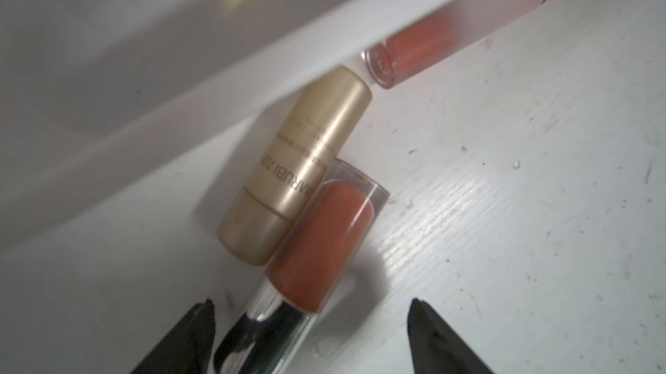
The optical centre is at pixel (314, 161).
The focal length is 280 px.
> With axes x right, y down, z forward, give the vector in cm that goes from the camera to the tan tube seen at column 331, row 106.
0.6, -1.6, 8.8
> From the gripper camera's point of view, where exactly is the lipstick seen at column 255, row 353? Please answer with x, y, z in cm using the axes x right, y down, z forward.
-1.8, 5.7, 8.6
